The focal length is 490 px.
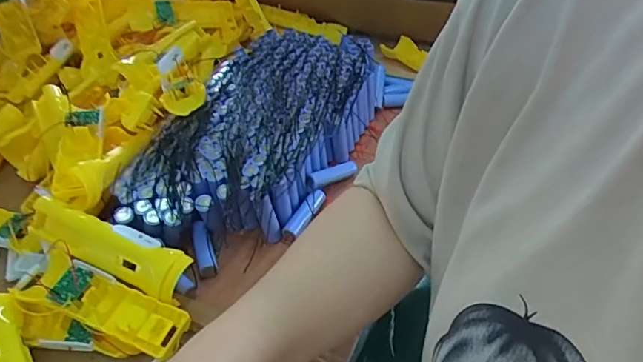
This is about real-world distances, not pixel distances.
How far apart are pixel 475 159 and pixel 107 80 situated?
0.594 metres

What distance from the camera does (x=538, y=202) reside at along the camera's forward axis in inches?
8.81

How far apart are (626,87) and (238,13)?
746mm

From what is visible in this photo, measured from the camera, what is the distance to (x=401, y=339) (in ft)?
1.467

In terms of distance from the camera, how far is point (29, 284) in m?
0.450

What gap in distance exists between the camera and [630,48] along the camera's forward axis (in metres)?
0.198

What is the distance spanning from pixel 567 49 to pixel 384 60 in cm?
63.4

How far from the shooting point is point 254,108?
0.599m

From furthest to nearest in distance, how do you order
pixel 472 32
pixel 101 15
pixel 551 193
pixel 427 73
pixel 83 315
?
pixel 101 15 > pixel 83 315 > pixel 427 73 > pixel 472 32 > pixel 551 193

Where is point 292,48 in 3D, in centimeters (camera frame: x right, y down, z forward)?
(-4.0, -18.9, 70.8)

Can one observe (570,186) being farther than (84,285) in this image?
No

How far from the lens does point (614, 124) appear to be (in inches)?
7.68

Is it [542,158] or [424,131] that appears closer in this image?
[542,158]

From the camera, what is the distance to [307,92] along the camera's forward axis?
61.8 cm

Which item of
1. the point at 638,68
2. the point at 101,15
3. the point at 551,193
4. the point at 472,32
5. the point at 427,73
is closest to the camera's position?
the point at 638,68

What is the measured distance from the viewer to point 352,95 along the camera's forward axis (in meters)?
0.611

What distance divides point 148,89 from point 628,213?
570 mm

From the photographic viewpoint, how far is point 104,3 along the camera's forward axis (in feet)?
2.496

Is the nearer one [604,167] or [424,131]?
[604,167]

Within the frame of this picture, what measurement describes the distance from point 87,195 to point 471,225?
36.9 centimetres

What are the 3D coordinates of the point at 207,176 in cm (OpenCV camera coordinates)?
(-11.9, -0.5, 51.6)

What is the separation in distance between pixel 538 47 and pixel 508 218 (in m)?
0.081

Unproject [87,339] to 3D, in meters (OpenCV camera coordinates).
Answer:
(-0.202, 0.137, 0.430)
